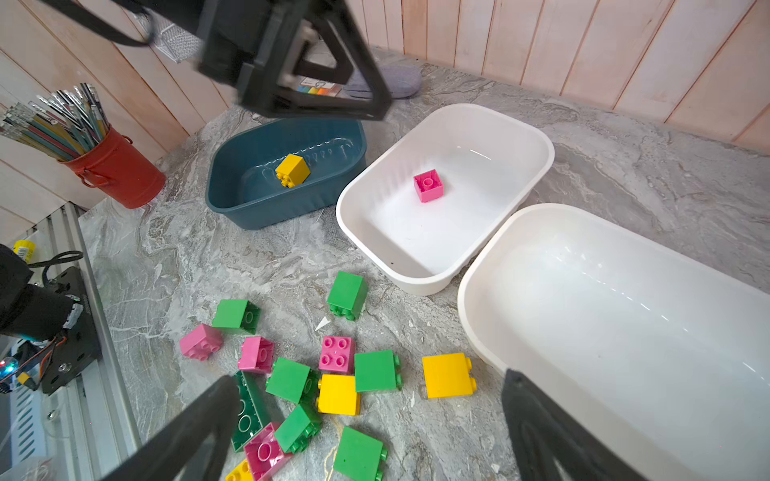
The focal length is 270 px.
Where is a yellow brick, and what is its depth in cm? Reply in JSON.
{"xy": [447, 376], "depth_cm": 23.8}
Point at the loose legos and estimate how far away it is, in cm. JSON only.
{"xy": [377, 371], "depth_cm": 25.3}
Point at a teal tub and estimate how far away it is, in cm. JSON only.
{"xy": [250, 203], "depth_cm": 35.7}
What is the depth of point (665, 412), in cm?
21.8
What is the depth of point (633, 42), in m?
0.361
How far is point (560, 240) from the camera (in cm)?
28.1
